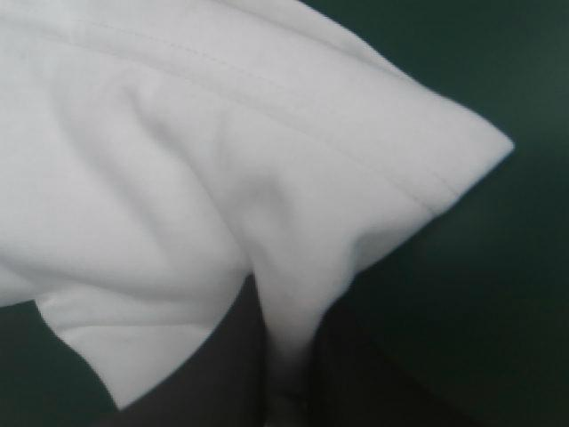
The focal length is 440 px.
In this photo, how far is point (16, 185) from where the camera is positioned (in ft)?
0.431

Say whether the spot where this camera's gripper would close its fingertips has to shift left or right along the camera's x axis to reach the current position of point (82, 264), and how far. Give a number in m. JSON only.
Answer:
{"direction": "left", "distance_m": 0.059}

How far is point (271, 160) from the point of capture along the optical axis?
110mm

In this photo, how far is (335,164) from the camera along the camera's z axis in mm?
108

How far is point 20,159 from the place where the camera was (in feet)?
0.434

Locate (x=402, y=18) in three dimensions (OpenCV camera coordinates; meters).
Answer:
(0.030, -0.044, 0.111)

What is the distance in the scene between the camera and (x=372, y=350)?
8.3cm

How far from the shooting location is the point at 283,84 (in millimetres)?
111

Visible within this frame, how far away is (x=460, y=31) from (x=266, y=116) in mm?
51

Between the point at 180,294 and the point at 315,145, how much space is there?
5.7 cm

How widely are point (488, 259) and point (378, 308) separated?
31 mm

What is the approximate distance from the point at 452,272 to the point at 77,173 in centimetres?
10.7

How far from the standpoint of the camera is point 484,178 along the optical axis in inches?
4.07

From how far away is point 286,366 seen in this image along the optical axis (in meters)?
0.107

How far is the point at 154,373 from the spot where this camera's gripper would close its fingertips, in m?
0.046

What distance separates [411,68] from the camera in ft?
0.363

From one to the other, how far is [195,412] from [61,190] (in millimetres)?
91

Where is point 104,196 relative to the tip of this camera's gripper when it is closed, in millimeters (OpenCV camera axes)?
(-53, -31, 5)

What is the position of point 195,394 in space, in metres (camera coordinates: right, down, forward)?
(-0.013, 0.031, 0.067)

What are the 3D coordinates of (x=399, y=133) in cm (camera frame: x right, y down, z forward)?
(2.8, -1.4, 10.5)
